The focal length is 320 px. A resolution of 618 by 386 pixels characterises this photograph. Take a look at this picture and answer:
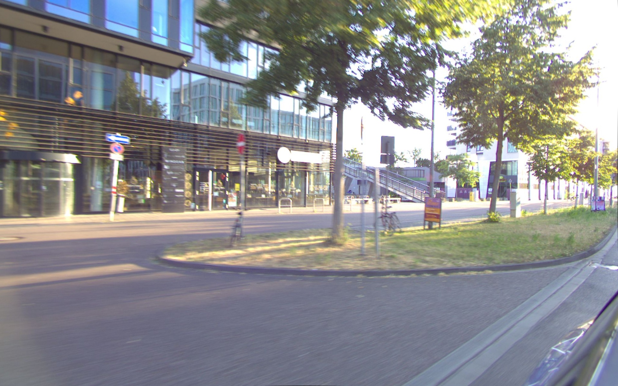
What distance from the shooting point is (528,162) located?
20.0m

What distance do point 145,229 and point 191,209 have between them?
7.83 m

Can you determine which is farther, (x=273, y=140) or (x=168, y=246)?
(x=273, y=140)

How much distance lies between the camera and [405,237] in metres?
9.02

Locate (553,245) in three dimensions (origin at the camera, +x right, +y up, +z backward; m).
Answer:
(6.06, -1.32, -7.81)

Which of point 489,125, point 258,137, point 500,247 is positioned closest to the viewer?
point 500,247

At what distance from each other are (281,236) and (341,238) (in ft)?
8.06

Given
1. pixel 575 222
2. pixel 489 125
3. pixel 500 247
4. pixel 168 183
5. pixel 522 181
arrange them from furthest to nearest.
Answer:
pixel 522 181 > pixel 168 183 > pixel 489 125 > pixel 575 222 > pixel 500 247

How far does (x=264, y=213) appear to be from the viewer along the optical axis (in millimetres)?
17793

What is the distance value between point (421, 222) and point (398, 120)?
7346 millimetres

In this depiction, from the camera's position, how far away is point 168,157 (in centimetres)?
1732

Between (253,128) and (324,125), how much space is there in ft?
19.0

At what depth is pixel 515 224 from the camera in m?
12.7

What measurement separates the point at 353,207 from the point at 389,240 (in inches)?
641

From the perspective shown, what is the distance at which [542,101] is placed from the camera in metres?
12.0

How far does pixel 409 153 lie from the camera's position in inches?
3020

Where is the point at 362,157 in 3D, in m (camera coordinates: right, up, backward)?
(1.22, 0.64, -6.71)

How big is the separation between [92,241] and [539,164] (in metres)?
22.9

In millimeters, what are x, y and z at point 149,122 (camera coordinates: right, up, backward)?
(-8430, 3496, -17353)

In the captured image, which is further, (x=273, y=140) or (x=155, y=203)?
(x=273, y=140)

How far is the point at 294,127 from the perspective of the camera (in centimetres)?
2434

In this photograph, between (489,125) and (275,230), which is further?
(489,125)

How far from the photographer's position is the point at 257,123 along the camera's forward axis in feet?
81.7
